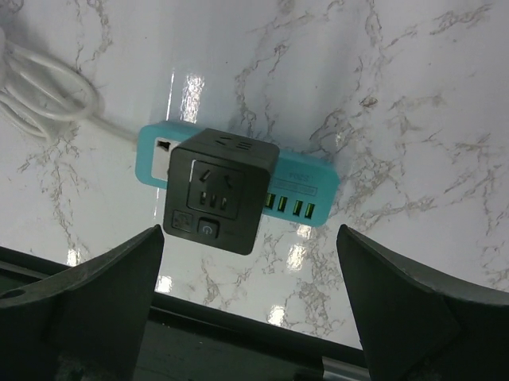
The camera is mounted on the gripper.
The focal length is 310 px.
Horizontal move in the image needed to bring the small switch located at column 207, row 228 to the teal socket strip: right.
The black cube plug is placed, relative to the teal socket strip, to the left in this shot.
